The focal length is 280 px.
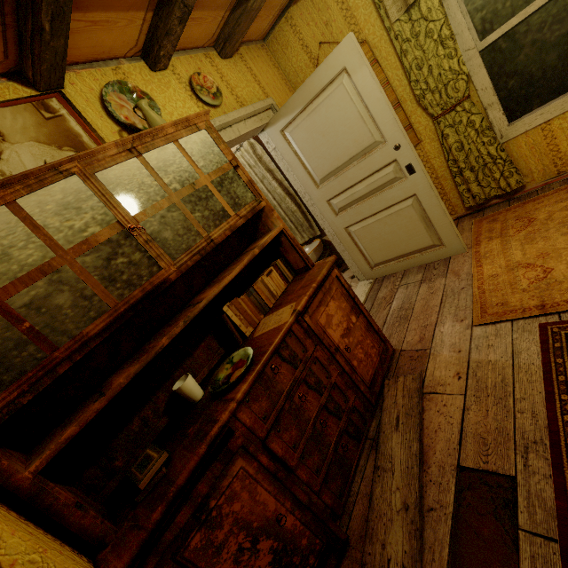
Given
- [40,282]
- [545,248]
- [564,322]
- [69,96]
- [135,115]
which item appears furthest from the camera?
[545,248]

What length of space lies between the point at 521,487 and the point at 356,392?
870mm

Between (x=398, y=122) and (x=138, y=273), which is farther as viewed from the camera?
(x=398, y=122)

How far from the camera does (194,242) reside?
1540 millimetres

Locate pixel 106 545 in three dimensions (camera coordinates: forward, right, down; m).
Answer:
(1.02, -0.64, 0.94)

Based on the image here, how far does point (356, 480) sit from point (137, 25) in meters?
3.18

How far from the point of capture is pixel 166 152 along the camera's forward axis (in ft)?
5.13

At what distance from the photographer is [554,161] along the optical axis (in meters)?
2.66

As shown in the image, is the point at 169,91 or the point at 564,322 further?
the point at 169,91

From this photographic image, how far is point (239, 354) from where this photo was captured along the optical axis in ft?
5.26

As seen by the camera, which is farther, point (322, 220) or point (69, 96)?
point (322, 220)

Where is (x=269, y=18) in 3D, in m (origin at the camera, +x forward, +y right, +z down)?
(2.91, -0.15, -2.73)

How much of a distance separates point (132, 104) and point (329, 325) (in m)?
2.05

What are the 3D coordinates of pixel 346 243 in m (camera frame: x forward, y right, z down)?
(3.32, 0.73, -0.47)

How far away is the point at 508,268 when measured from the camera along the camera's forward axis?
2.22m

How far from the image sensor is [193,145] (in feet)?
5.54

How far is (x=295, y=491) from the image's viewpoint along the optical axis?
4.24 feet

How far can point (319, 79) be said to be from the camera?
7.95 feet

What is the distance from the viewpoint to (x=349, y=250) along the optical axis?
336cm

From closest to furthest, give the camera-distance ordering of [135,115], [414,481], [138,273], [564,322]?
[138,273]
[414,481]
[564,322]
[135,115]

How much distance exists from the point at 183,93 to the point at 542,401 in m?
3.12

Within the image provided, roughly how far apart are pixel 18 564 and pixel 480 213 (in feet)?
13.4

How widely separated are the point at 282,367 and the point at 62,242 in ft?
3.78
